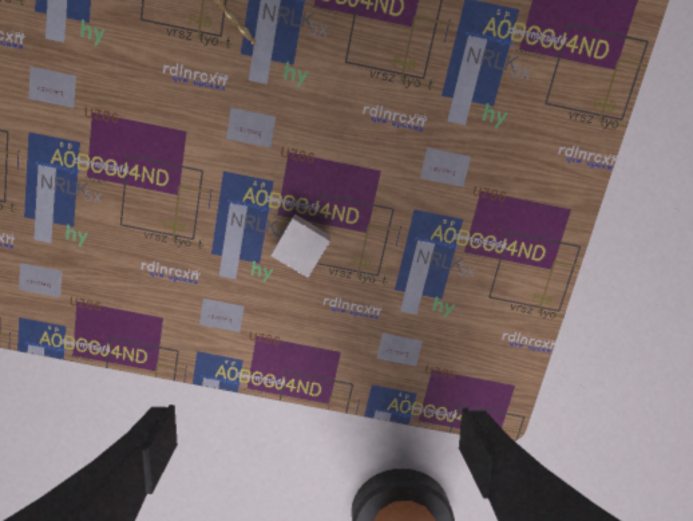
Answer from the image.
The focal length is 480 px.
Does the camera see the point at <353, 468> from a shorter distance than the cube located at <301, 245>?
Answer:
No
Looking at this photo, what's the depth of the point at <274, 373> in mm? Digits only.
Answer:
399
Estimate how far from the lens the point at <475, 208> is. Use mm. Digits only.
Answer:
380
depth from camera for the point at <355, 186>
Use mm. Digits only.
Answer:
373
Give me the range from the camera to the point at <488, 395>. Use mm. Digits only.
Answer:
410
i need the depth for the point at <399, 110>
Use mm. Digits only.
Answer:
365
Estimate the distance from the camera to the point at <579, 102>. Use mm. Digits only.
Answer:
369
